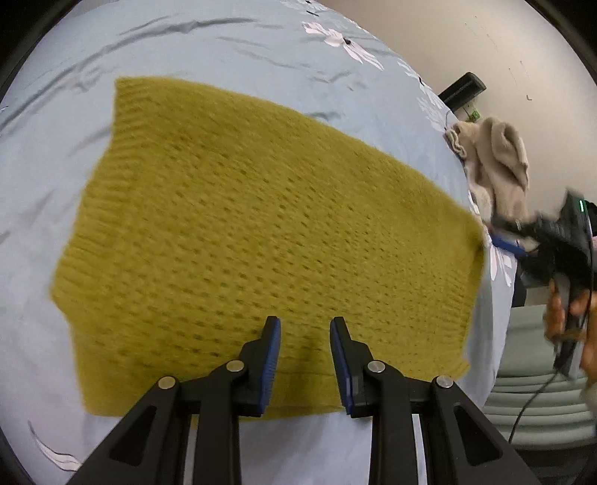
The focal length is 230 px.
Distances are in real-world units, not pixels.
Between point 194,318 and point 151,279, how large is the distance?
0.097ft

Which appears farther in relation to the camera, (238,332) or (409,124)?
(409,124)

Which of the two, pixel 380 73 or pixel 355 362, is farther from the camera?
pixel 380 73

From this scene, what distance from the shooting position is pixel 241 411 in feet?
0.21

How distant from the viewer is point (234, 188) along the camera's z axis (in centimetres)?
12.9

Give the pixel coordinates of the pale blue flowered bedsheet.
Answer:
(261, 49)

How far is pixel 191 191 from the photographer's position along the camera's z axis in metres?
0.12

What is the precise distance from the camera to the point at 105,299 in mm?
83

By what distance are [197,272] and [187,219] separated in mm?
29

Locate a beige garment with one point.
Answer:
[496,164]

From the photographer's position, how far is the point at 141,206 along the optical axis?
0.334 feet

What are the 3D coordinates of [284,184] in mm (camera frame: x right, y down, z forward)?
(-10, -47, 144)

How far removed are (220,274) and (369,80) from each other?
1.634 ft

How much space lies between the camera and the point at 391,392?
62mm

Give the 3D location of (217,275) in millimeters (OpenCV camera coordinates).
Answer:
(-43, 10, 115)

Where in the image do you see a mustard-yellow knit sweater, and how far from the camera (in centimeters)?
[261, 231], 13.1 centimeters

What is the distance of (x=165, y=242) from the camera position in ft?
0.35

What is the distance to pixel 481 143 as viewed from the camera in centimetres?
37.2

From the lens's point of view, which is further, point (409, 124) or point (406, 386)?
point (409, 124)

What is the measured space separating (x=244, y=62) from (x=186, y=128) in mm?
244
